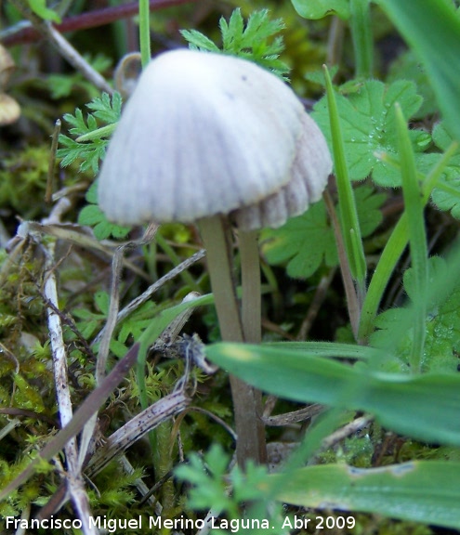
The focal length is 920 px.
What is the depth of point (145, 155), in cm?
10.2
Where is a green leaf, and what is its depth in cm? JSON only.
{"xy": [414, 238], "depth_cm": 11.1}
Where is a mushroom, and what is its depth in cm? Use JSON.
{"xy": [216, 178], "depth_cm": 10.1}
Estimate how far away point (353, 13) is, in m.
0.162
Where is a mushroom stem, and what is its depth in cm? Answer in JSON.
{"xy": [232, 334], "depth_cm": 12.0}
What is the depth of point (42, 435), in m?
0.134
